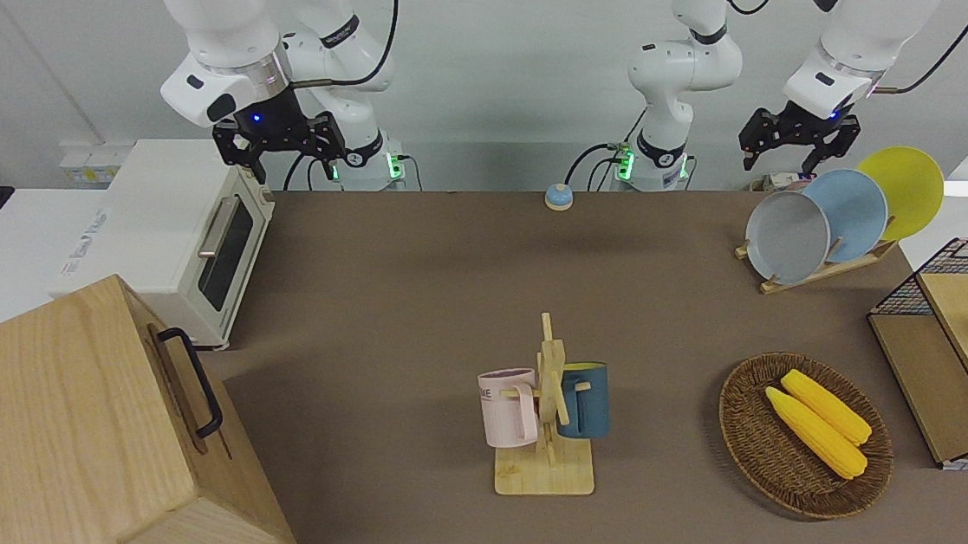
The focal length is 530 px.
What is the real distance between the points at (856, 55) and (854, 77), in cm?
2.7
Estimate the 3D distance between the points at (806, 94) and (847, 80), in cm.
5.0
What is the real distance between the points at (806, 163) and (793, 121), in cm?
12.1
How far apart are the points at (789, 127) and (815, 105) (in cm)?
11.3
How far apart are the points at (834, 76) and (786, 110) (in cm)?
9.3
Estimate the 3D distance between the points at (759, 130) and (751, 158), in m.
0.060
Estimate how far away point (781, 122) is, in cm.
75.1
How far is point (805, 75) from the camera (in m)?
0.655
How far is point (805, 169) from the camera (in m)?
0.829
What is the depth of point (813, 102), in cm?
64.7
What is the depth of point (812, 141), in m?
0.767
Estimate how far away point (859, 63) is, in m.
0.631
